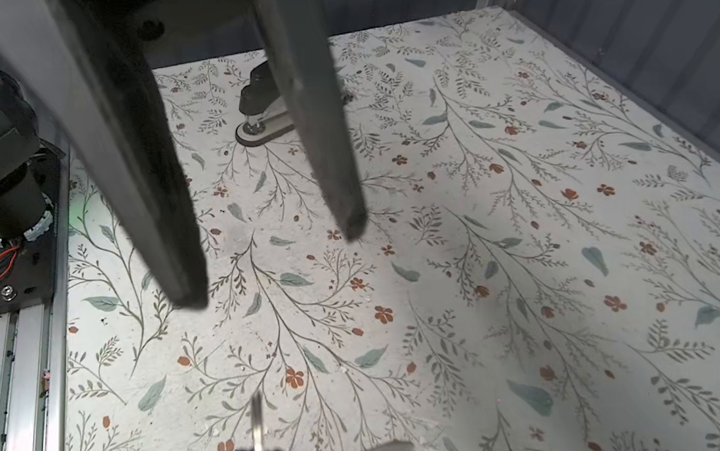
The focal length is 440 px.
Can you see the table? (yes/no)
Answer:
yes
